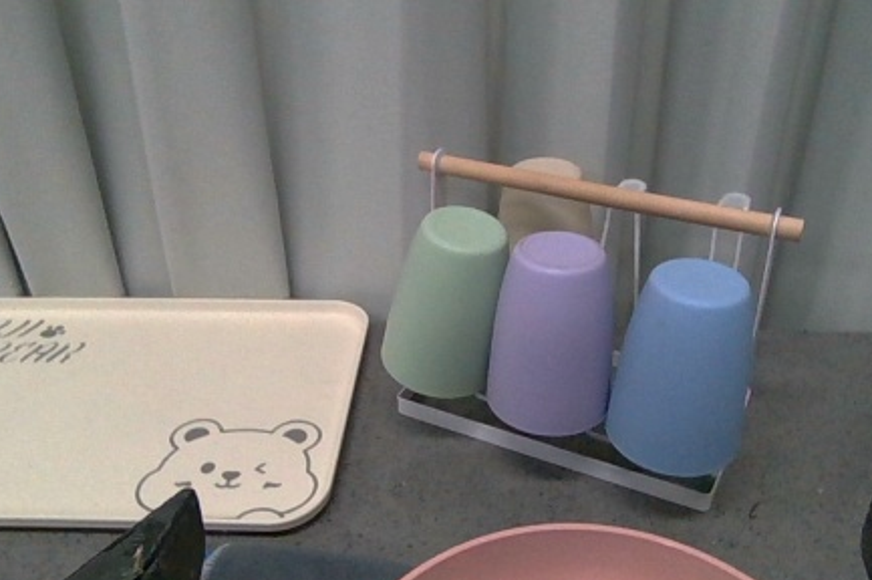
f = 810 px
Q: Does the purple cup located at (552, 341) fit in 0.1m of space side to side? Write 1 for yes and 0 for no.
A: 1
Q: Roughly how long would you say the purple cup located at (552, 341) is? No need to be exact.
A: Roughly 0.12m.
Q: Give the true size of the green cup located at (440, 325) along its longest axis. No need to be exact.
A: Roughly 0.12m.
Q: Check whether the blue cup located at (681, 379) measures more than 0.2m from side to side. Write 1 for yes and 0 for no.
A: 0
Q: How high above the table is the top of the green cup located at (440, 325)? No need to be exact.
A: Roughly 0.17m.
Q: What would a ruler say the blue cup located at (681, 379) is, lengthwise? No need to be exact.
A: Roughly 0.12m.
